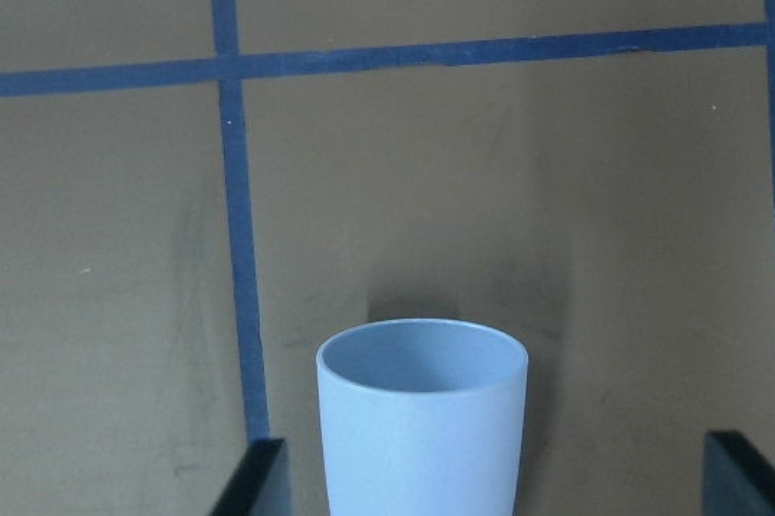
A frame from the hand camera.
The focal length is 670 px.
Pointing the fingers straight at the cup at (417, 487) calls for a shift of 2.0 centimetres to the left and 4.2 centimetres down.
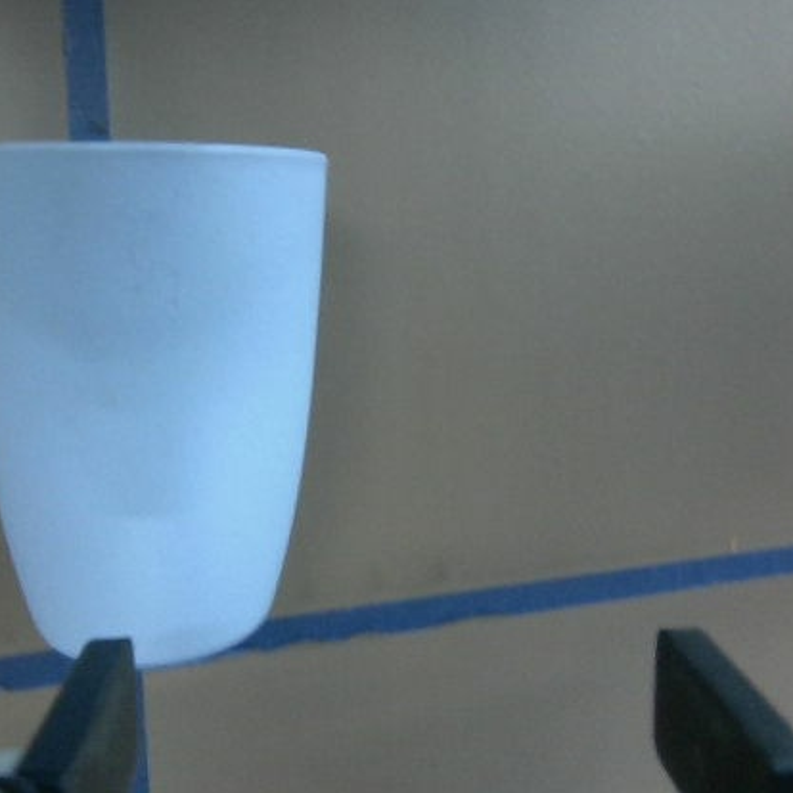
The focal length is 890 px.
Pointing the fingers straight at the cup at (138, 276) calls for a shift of 4.6 centimetres to the left and 6.8 centimetres up.
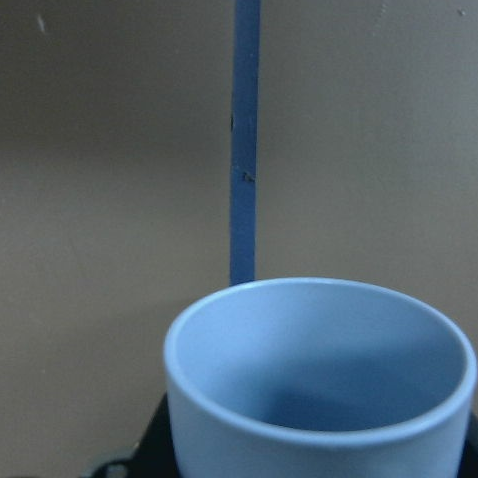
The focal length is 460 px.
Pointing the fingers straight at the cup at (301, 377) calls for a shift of 0.2 centimetres to the left and 1.6 centimetres up.
